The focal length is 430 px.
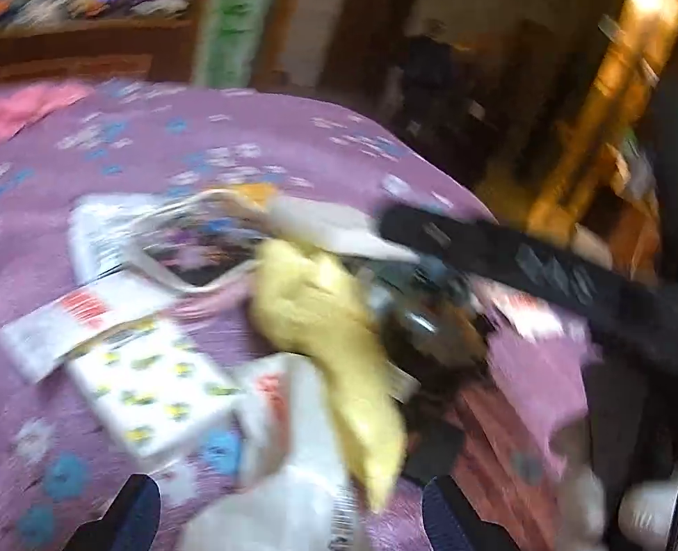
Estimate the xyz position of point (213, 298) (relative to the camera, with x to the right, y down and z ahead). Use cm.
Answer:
(-6.6, 1.1, 21.9)

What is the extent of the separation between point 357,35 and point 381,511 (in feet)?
16.668

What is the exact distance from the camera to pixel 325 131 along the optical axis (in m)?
0.628

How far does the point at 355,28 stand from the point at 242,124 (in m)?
4.581

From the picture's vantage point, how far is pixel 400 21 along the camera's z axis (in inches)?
167.79

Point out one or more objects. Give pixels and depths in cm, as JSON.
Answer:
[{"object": "white packet", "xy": [291, 512], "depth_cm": 12.7}, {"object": "yellow cloth", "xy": [326, 338], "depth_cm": 18.2}]

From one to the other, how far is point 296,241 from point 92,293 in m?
0.115

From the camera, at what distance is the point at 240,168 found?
42.4cm

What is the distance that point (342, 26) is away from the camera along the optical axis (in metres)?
4.228

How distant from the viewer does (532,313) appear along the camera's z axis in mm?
360

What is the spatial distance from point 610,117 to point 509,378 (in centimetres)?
214.8

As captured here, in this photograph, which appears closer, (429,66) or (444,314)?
(444,314)

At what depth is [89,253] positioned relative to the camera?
0.234 meters

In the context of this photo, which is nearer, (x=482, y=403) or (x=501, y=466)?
(x=501, y=466)

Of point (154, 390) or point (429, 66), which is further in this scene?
point (429, 66)

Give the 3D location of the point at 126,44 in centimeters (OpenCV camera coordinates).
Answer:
(-53.4, -66.4, 93.9)

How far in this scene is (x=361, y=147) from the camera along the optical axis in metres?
0.609

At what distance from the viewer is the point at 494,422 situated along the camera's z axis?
0.795 feet
